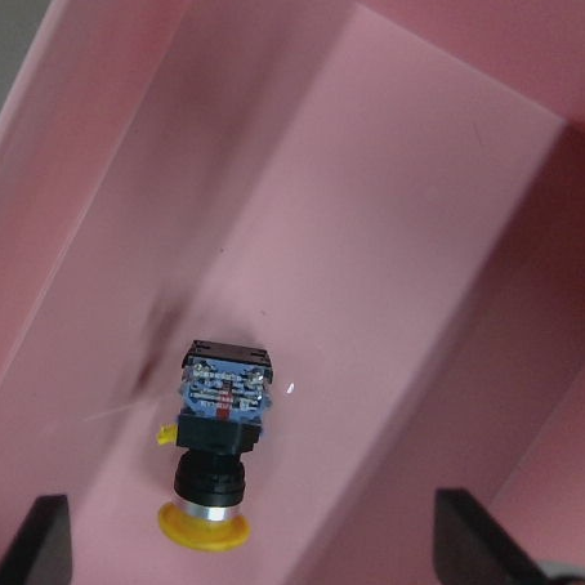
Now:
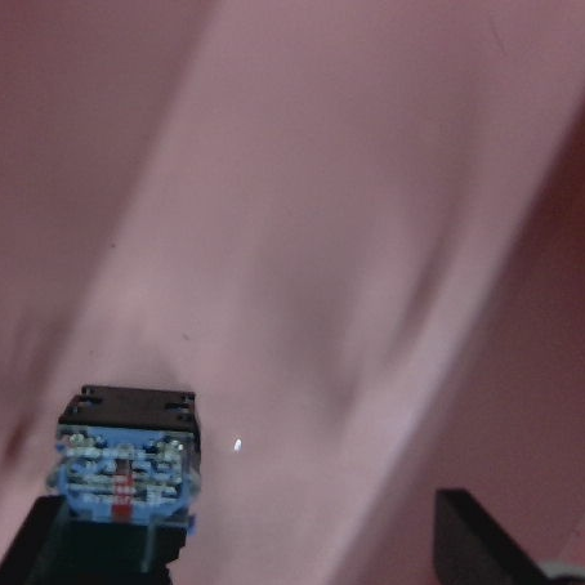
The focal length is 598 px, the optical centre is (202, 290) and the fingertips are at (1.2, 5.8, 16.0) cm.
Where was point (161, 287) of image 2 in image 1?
[250, 280]
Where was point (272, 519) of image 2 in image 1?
[309, 441]
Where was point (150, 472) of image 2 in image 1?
[243, 390]
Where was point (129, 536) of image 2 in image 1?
[225, 429]
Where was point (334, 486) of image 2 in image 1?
[352, 420]
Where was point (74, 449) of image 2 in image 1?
[197, 372]
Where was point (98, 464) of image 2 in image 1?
[211, 382]
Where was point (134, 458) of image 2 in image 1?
[234, 380]
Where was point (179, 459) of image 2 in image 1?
[261, 383]
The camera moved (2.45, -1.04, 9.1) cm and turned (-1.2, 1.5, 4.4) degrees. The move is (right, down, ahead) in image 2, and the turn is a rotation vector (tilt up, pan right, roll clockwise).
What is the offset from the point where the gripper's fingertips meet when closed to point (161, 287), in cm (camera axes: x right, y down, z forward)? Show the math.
Same point in image 1: (250, 280)
Lens distortion: small
Without the rotation = (250, 280) rotated by (1.2, -1.5, -4.4) degrees = (233, 264)
Parallax in x = 233 - 161 = 72 px
Pixels from centre = 233 - 202 = 31 px
Depth = (focal length * move right - pixels from centre * move ahead) / parallax = (598 * 2.45 - 31 * 9.1) / 72 = (1465.1 - 282.1) / 72 = 1183 / 72 = 16.4 cm
Right of the camera = (x - centre x) * depth / focal length = (161 - 202) * 16.4 / 598 = -1.1 cm
Down from the camera = (y - centre y) * depth / focal length = (287 - 290) * 16.4 / 598 = -0.1 cm
Offset = (right, down, depth) - fingertips = (-1.1, -0.1, 16.4) - (1.2, 5.8, 16.0) = (-2.3, -5.9, 0.4) cm
Between the fingers? no
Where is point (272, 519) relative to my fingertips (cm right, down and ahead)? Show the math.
Same point in image 1: (309, 441)
Lens distortion: small
Without the rotation = (309, 441) rotated by (1.2, -1.5, -4.4) degrees = (303, 419)
Parallax in y = 419 - 519 = -100 px
Pixels from centre = 419 - 290 = 129 px
Depth = (focal length * move down - pixels from centre * move ahead) / parallax = (598 * (-1.04) - 129 * 9.1) / (-100) = (-621.92 - 1173.9) / (-100) = -1795.82 / (-100) = 18.0 cm
Right of the camera = (x - centre x) * depth / focal length = (272 - 202) * 18.0 / 598 = 2.1 cm
Down from the camera = (y - centre y) * depth / focal length = (519 - 290) * 18.0 / 598 = 6.9 cm
Offset = (right, down, depth) - fingertips = (2.1, 6.9, 18.0) - (1.2, 5.8, 16.0) = (0.9, 1.1, 2.0) cm
Between the fingers? no
